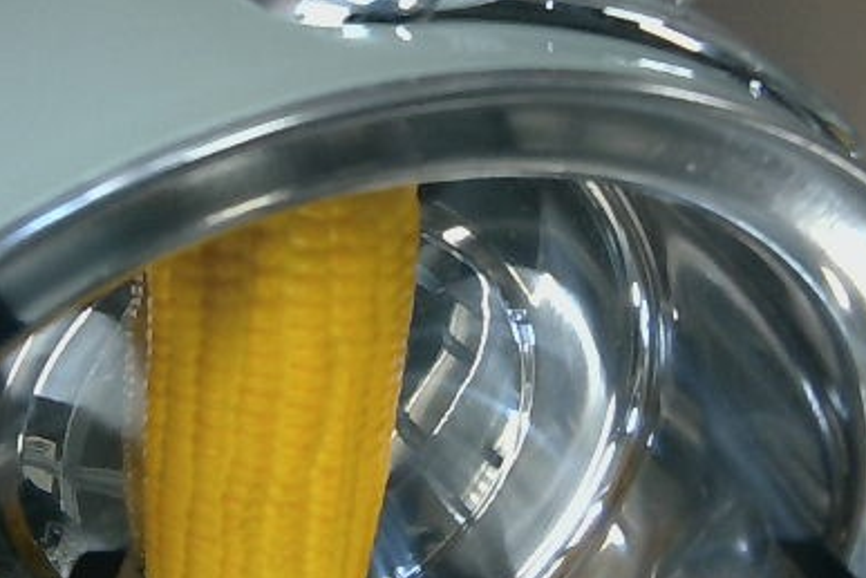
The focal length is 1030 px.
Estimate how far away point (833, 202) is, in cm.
16.4
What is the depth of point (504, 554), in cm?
29.0
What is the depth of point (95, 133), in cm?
12.7
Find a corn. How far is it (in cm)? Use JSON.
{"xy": [278, 321], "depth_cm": 17.6}
